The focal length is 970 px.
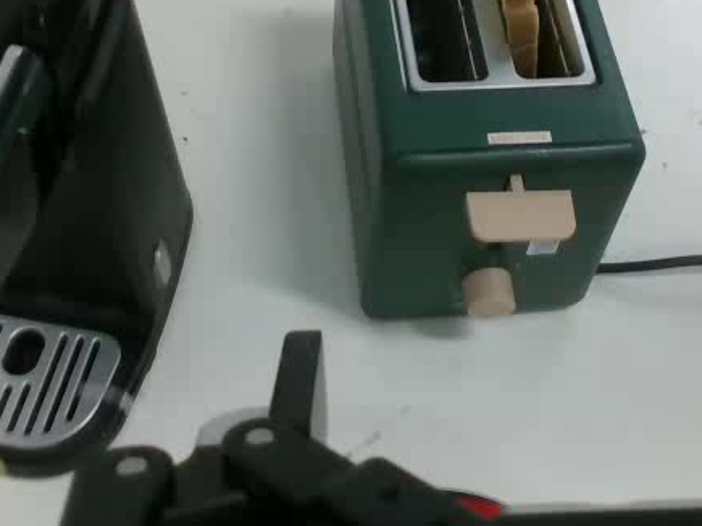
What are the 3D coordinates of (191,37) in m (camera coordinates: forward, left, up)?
(0.689, 0.113, 0.159)

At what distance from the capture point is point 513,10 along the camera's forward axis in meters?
0.470

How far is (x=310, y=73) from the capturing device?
2.221ft

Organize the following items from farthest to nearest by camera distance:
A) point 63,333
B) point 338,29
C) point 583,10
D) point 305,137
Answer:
1. point 305,137
2. point 338,29
3. point 63,333
4. point 583,10

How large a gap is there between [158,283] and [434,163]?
18.1 cm

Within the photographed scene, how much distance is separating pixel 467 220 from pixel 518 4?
0.110 meters

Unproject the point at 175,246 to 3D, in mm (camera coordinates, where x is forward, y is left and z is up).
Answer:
(565, 101, 10)

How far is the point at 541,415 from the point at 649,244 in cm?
14.2

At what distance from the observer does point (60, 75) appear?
36.9cm

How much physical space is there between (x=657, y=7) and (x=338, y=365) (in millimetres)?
385

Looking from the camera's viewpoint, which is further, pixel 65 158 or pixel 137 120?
pixel 137 120

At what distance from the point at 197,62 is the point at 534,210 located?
12.55 inches

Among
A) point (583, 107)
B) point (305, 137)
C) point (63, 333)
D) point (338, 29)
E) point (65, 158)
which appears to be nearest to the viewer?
point (65, 158)

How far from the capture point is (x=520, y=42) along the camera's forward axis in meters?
0.483

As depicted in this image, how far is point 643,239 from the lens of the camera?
0.615m

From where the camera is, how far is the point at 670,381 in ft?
1.850

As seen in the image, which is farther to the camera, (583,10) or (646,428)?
(646,428)

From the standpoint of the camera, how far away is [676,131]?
66.4cm

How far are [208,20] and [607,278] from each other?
13.11 inches

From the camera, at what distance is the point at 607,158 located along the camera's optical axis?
0.453 m

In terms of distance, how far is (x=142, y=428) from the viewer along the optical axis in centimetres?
53.5

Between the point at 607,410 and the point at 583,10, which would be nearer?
the point at 583,10

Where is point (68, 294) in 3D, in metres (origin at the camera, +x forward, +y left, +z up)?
(0.530, 0.151, -0.017)
